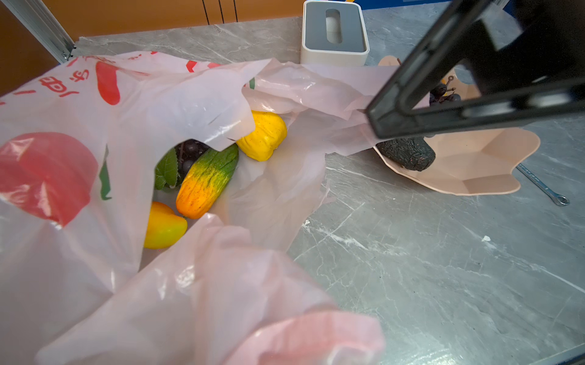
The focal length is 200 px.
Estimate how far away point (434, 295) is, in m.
0.252
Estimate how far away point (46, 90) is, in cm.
14.4
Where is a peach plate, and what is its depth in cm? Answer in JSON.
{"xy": [478, 156], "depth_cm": 32.2}
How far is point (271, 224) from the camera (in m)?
0.282
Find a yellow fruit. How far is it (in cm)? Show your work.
Pixel: (260, 142)
Opposite edges: (251, 157), (274, 113)
Apparent size = √((274 - 251)² + (157 - 113)²) = 50 px
Real size ≈ 6.6 cm
Depth = focal length × real size / apparent size = 200 × 6.6 / 50 = 26.4 cm
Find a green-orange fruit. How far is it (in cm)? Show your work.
Pixel: (208, 178)
Opposite edges: (191, 167), (223, 189)
Apparent size = √((223 - 191)² + (189 - 167)²) = 39 px
Real size ≈ 4.9 cm
Depth = focal length × real size / apparent size = 200 × 4.9 / 39 = 25.1 cm
